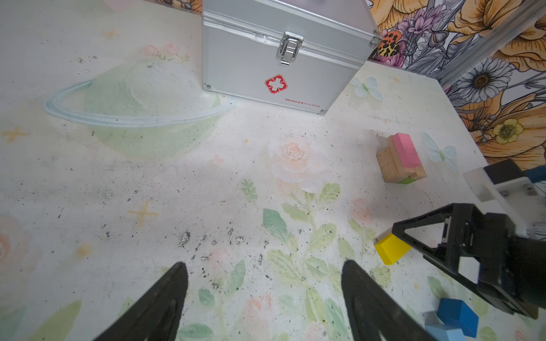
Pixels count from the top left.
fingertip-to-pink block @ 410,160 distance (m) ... 0.358
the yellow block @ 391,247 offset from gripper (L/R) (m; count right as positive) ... +0.199
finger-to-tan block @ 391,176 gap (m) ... 0.363
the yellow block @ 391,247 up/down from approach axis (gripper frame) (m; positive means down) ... +0.157
